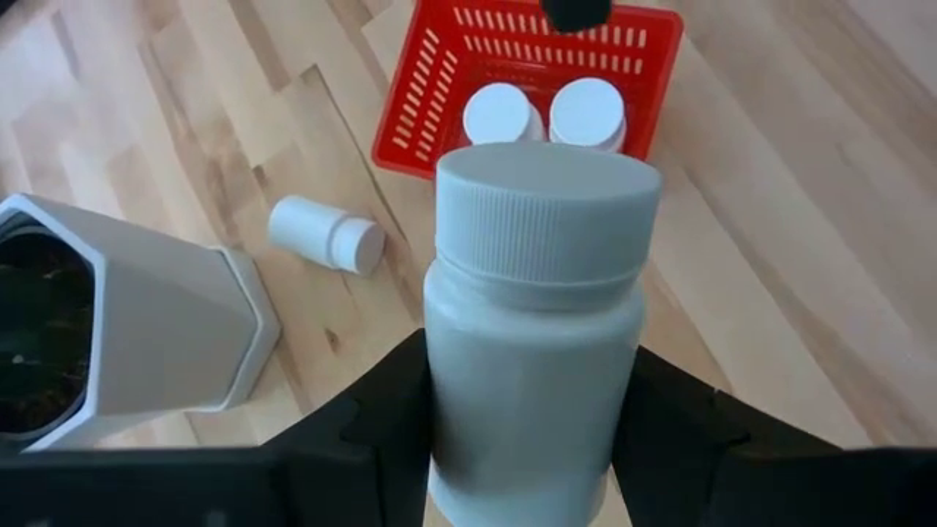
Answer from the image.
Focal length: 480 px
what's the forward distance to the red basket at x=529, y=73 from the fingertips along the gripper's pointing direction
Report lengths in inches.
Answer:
9.7 in
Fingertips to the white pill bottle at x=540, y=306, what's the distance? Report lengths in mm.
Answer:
45 mm
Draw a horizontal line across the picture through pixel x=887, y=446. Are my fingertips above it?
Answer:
yes
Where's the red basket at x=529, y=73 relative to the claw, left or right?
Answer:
right
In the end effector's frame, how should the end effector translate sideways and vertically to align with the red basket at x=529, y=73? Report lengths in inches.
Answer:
1.1 in right and 2.7 in up
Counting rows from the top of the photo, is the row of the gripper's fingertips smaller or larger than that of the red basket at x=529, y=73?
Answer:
larger
